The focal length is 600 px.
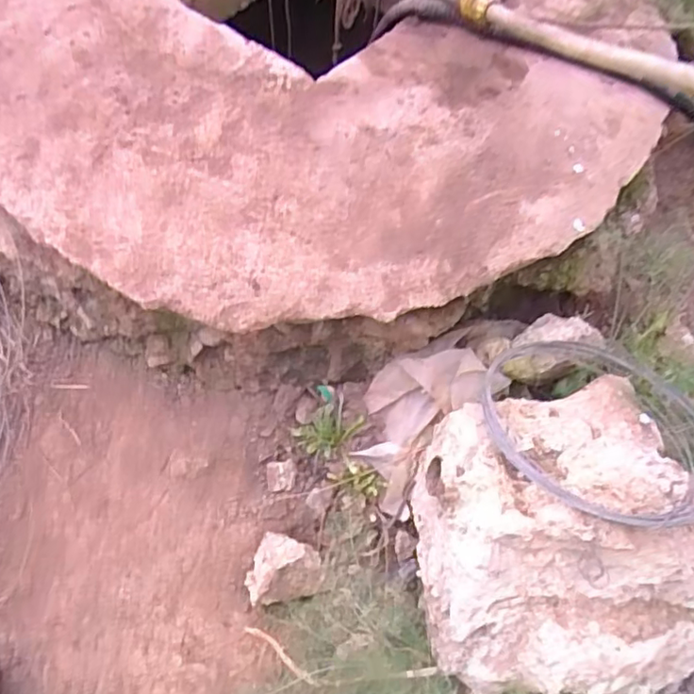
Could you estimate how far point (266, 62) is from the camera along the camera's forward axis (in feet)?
3.39

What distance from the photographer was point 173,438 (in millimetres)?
951

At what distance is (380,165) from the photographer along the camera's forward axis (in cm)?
89.4

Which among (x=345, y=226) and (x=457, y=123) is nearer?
(x=345, y=226)

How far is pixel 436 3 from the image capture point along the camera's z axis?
3.799 ft

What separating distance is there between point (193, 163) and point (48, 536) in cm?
61.2

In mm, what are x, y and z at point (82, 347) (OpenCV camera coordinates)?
(-454, 1, 1034)

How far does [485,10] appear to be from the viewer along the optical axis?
100.4cm

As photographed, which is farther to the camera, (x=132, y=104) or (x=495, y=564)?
(x=132, y=104)

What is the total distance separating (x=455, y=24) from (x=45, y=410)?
1.04 m

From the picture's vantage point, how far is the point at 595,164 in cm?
94.8

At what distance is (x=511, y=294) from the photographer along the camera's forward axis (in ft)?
3.32

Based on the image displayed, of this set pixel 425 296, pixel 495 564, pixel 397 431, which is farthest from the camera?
pixel 397 431

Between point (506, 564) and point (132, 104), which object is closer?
point (506, 564)

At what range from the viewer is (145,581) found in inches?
35.13

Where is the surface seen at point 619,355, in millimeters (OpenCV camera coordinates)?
(422, 12, 931)

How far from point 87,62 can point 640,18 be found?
1077 mm

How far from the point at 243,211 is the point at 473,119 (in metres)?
0.42

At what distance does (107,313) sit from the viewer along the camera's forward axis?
919mm

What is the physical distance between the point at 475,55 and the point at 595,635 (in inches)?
37.02

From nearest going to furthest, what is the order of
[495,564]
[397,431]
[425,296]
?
[495,564]
[425,296]
[397,431]

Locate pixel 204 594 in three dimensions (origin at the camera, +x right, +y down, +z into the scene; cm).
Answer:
(-20.7, 35.9, 87.5)

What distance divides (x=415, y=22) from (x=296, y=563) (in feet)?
3.25
